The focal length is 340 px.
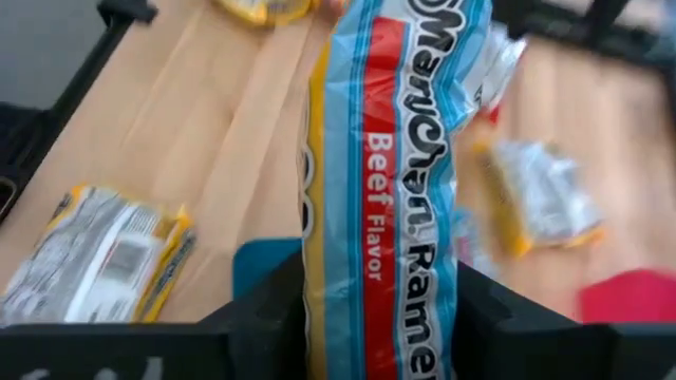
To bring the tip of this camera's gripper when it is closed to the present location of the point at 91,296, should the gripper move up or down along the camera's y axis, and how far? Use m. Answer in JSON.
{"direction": "down", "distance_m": 0.056}

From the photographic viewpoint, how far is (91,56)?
14.36 inches

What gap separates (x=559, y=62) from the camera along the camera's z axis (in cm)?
49.3

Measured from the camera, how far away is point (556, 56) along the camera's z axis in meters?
0.497

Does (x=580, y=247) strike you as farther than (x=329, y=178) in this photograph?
Yes

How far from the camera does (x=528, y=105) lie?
1.477 ft

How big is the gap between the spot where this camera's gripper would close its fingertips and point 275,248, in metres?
0.221

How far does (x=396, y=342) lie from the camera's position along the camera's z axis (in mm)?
65

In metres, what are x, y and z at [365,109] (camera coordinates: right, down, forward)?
(0.006, -0.015, 0.064)

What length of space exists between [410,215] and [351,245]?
0.040 ft

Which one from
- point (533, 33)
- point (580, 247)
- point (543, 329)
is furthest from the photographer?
point (533, 33)

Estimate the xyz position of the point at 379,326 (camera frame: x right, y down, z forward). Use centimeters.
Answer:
(0.8, 2.5, 6.4)

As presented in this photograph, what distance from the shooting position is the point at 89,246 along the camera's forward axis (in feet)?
0.835

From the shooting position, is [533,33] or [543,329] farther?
[533,33]

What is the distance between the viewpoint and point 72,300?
241 mm

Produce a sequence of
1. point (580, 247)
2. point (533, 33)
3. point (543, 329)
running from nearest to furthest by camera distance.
point (543, 329) → point (580, 247) → point (533, 33)

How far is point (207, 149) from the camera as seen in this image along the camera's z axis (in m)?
0.346

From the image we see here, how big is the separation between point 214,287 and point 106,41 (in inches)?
11.77

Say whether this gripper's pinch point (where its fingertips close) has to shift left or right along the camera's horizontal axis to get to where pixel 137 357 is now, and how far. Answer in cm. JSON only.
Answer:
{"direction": "left", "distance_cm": 3.1}

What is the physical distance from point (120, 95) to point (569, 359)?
0.417m

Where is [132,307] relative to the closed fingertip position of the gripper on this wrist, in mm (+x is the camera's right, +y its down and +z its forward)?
(-163, 69, 147)

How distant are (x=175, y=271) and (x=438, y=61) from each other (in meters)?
0.292

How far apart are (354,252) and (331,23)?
1.451ft

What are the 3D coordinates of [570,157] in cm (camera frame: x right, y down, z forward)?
(29.4, -4.2, 42.8)

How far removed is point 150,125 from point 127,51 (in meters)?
0.102

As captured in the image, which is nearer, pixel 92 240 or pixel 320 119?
pixel 320 119

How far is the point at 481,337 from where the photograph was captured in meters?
0.065
